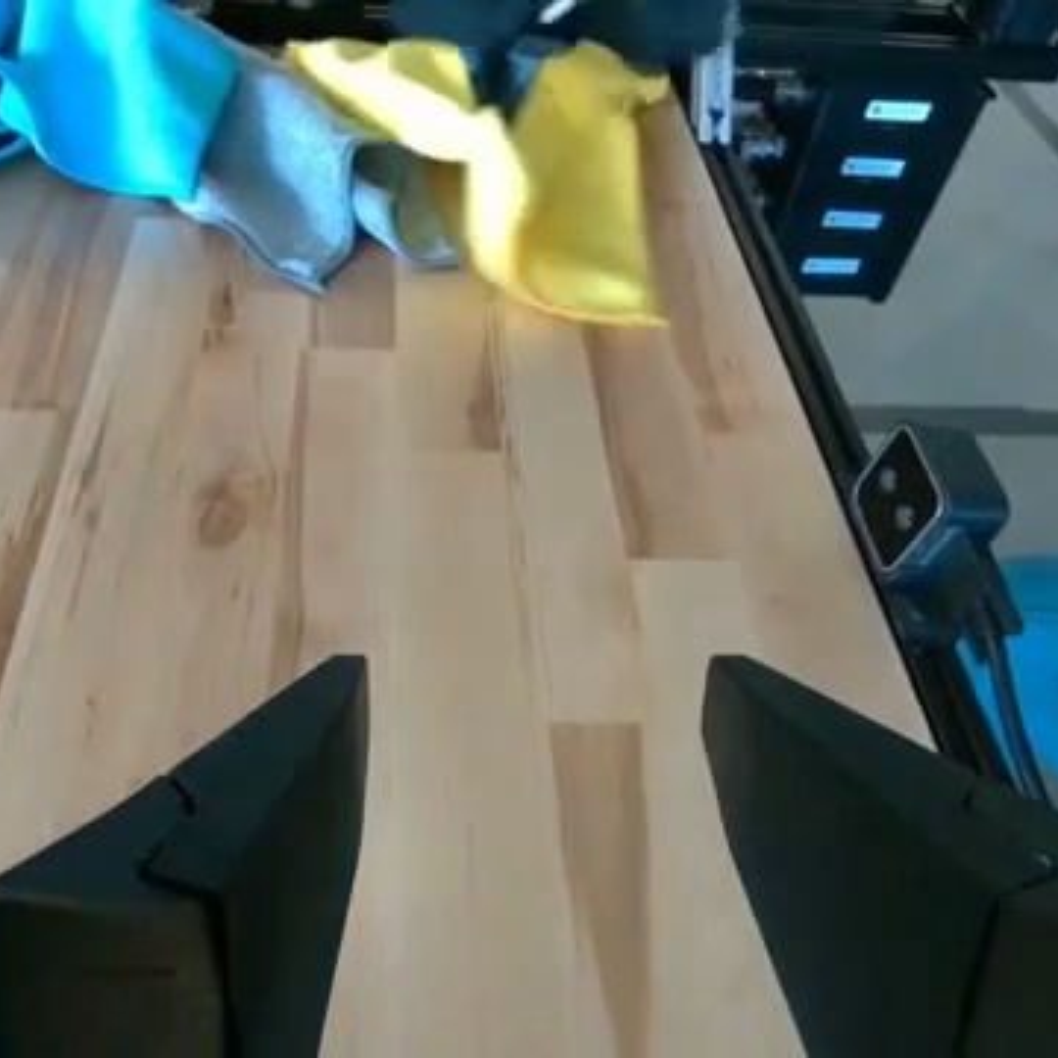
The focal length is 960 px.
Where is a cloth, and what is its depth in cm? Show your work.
Position in the image: (312, 180)
Edge pixels: (250, 252), (341, 115)
Apparent size = √((341 − 250)² + (252 − 115)²) = 164 px
Actual size ≈ 8.5 cm
Depth = focal length × actual size ÷ apparent size = 960 × 8.5 ÷ 164 = 49.8 cm
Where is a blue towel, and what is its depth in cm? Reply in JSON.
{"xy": [77, 77], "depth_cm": 47.8}
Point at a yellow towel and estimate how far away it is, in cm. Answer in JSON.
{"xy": [548, 207], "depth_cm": 48.8}
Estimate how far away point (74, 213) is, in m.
0.488
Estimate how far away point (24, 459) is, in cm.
37.7
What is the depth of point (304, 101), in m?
0.489
